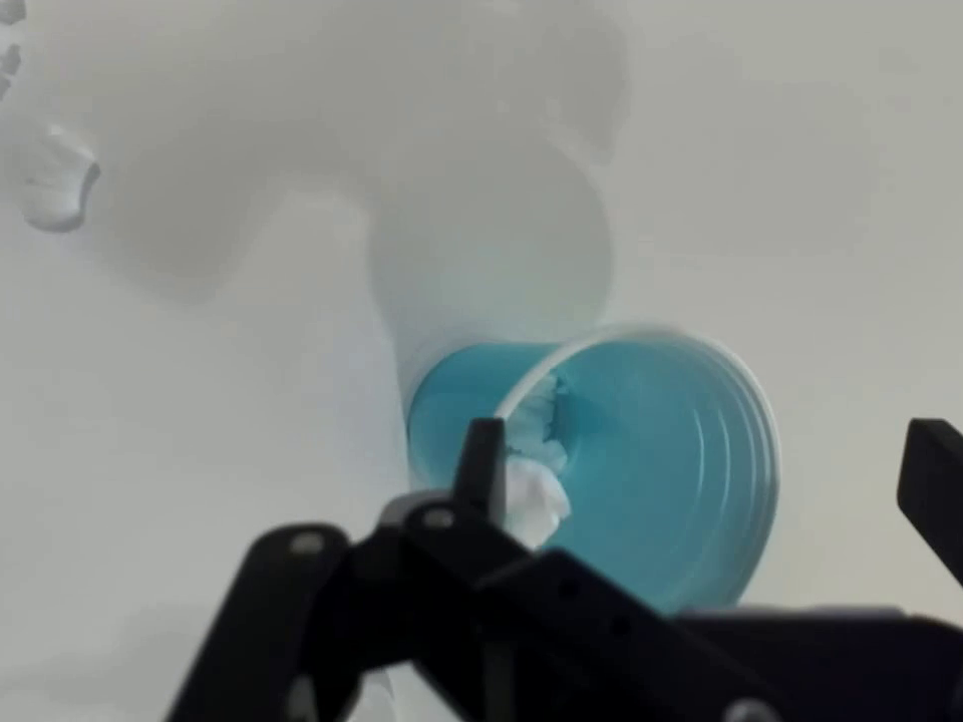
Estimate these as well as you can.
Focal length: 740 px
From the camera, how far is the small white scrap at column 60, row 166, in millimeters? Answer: 218mm.
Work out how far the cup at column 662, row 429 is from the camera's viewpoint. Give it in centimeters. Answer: 23.9cm.
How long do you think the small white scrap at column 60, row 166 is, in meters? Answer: 0.029m.
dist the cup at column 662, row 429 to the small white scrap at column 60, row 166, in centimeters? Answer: 19.9cm.
